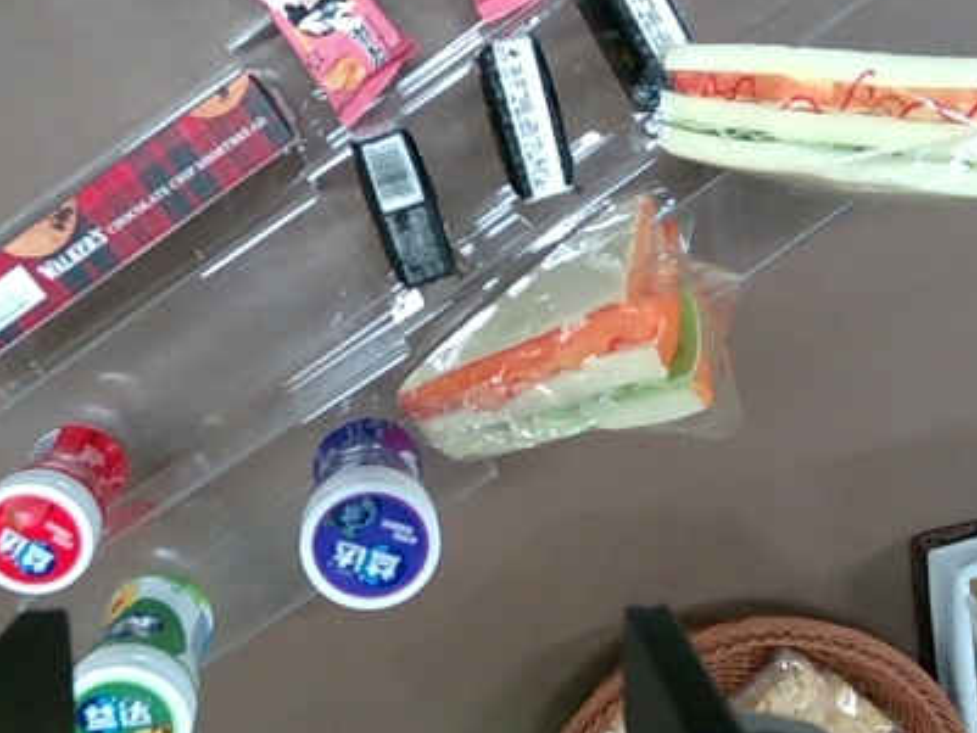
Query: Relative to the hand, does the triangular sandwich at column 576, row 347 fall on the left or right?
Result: Right
